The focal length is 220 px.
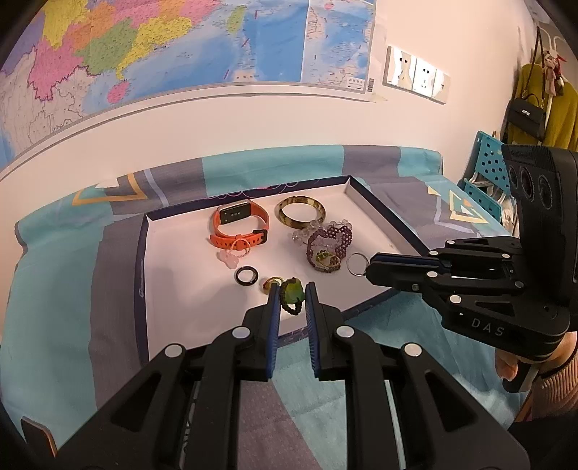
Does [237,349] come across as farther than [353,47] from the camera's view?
No

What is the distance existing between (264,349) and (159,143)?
32.4cm

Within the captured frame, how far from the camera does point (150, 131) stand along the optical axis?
251mm

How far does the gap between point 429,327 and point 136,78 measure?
18.42 inches

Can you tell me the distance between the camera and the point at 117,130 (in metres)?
0.222

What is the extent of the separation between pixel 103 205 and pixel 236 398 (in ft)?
1.196

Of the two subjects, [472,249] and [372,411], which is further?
[472,249]

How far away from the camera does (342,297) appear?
206 mm

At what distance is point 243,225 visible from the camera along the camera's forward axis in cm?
26.8

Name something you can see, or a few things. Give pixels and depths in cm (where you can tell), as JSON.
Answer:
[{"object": "purple bead bracelet", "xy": [331, 246]}, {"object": "black ring", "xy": [246, 275]}, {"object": "silver ring", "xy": [356, 263]}, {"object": "orange watch", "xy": [240, 225], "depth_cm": 26.7}, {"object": "map", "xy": [162, 47]}, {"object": "olive bangle", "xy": [300, 213]}]

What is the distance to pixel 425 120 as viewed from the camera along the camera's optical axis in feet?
1.442

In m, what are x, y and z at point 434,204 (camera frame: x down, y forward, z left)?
(-0.056, 0.356, -0.272)

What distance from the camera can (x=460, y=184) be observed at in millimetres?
719

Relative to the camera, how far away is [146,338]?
0.442ft

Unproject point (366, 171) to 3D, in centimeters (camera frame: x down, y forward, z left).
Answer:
(-13.1, 43.6, -15.7)

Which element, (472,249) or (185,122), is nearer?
(472,249)

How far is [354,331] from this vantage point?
0.078 metres

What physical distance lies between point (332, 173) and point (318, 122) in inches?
4.04
